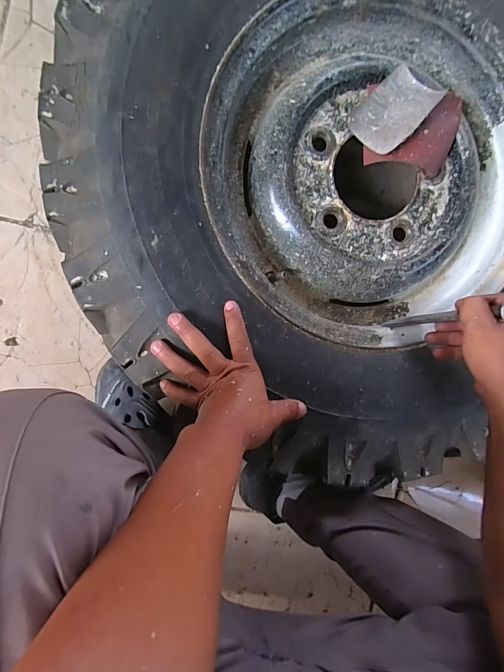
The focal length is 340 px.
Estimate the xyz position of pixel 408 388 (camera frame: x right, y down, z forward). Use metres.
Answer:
(0.189, 0.063, 0.417)

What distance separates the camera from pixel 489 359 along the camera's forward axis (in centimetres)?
32.8

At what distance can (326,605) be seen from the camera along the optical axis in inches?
25.07

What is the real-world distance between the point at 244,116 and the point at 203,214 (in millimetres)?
160

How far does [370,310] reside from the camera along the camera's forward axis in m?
0.48

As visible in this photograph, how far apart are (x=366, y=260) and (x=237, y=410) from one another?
0.27m

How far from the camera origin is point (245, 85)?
1.381 feet

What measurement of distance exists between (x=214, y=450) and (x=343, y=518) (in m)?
0.29

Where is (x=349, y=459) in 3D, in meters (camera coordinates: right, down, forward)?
(0.119, 0.152, 0.421)

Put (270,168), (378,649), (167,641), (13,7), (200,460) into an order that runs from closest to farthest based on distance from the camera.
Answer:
(167,641), (200,460), (378,649), (270,168), (13,7)

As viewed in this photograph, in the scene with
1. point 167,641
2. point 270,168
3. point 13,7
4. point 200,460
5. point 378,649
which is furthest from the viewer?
point 13,7

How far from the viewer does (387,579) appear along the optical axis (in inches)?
14.98

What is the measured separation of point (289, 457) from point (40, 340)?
0.43 m

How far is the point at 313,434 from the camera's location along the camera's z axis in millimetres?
405

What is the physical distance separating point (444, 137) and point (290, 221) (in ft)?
0.74

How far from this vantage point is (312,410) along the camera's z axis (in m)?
0.39

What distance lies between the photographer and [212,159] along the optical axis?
402mm

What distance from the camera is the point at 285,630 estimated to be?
0.34 metres

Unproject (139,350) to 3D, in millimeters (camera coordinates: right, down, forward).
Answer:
(-123, 16, 378)

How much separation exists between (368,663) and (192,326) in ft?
1.14

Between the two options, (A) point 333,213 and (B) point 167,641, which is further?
(A) point 333,213

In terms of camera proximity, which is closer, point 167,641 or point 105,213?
point 167,641
